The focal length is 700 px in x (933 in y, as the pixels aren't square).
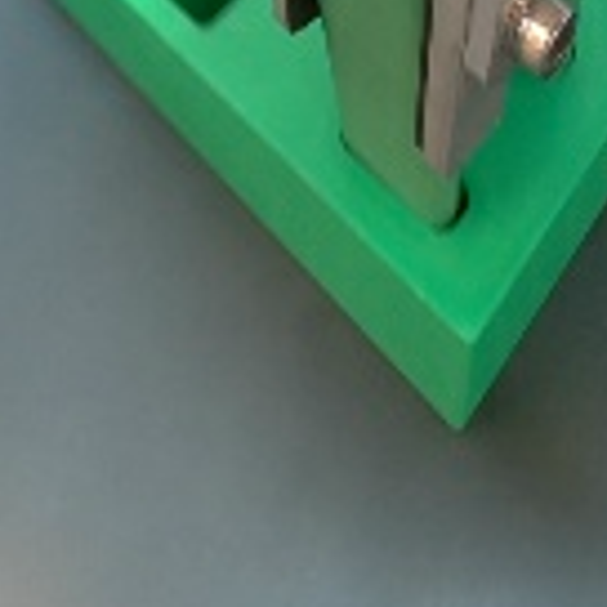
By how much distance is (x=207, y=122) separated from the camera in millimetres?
218

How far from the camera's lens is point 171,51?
20.6cm

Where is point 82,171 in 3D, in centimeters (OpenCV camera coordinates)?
(-8.0, -3.6, 25.6)

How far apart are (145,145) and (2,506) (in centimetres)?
10.2

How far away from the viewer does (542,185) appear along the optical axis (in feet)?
0.564

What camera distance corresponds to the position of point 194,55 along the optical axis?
0.660ft

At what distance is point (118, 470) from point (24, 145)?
4.24 inches

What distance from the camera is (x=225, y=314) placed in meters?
0.228

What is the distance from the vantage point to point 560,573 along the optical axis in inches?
7.42

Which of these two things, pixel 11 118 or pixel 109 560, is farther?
pixel 11 118

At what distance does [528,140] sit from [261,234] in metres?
0.096

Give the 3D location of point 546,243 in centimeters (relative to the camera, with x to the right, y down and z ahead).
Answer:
(6.2, -1.2, 17.4)

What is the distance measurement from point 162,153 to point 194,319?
0.053 m

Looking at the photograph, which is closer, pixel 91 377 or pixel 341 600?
pixel 341 600

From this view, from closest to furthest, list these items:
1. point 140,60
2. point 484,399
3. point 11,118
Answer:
point 484,399 < point 140,60 < point 11,118

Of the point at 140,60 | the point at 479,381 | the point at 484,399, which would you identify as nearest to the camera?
the point at 479,381

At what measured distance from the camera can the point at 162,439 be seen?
216mm

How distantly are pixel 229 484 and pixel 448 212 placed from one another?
3.55 inches

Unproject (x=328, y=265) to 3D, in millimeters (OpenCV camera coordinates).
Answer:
(7, -9, 204)

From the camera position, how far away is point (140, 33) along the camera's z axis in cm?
22.1

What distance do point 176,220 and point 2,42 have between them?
0.108 metres

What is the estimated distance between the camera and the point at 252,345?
22.3 centimetres

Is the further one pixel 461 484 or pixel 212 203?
pixel 212 203
